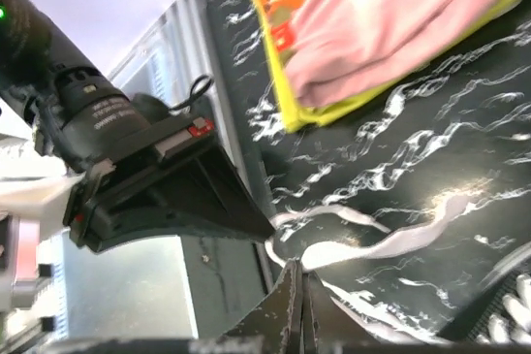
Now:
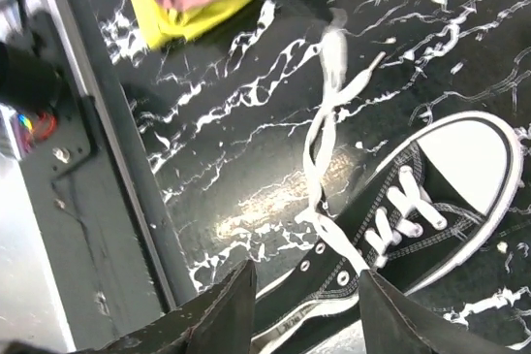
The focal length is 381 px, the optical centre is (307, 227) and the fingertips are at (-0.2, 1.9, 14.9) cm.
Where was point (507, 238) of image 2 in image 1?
out of view
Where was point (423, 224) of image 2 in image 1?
out of view
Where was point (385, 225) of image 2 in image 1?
[498, 332]
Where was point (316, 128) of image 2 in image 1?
[438, 217]
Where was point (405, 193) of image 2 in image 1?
[527, 305]
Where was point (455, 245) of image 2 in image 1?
out of view
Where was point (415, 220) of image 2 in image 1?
out of view
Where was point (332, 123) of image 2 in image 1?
[456, 215]
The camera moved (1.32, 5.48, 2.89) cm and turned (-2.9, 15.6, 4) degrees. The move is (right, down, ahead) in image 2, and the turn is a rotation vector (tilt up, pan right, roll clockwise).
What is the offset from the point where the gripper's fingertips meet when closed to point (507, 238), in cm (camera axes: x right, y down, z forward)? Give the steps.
In image 1: out of view, so can't triangulate
Depth ≈ 27.9 cm
Right of the camera ≈ 14.8 cm
Down from the camera ≈ 0.8 cm
From the fingertips = (right, down, depth) - fingertips = (14.8, 0.8, 27.9) - (-0.2, 1.9, 14.9) = (15.0, -1.1, 13.0) cm
Between the fingers? no
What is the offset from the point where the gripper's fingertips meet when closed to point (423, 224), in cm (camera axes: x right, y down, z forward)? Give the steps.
In image 1: out of view, so can't triangulate
Depth ≈ 26.1 cm
Right of the camera = (x - centre x) × depth / focal length = (423 - 307) × 26.1 / 381 = 7.9 cm
Down from the camera = (y - centre y) × depth / focal length = (224 - 227) × 26.1 / 381 = -0.2 cm
From the fingertips = (right, down, depth) - fingertips = (7.9, -0.2, 26.1) - (-0.2, 1.9, 14.9) = (8.1, -2.1, 11.2) cm
Between the fingers? no
